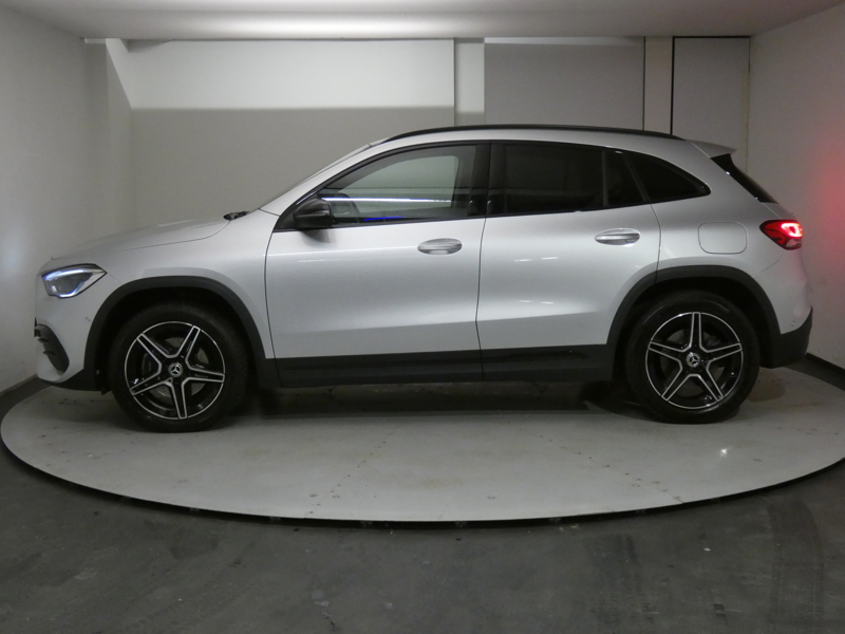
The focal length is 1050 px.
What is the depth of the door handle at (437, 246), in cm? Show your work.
Edges: (417, 246), (462, 246)
Real size ~ 23.0 cm
Apparent size = 462 - 417 = 45 px
Distance from the camera = focal length * real size / apparent size = 1050 * 23.0 / 45 = 536.7 cm
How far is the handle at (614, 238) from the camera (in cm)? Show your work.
Edges: (595, 236), (640, 236)
Real size ~ 23.5 cm
Apparent size = 640 - 595 = 45 px
Distance from the camera = focal length * real size / apparent size = 1050 * 23.5 / 45 = 548.3 cm
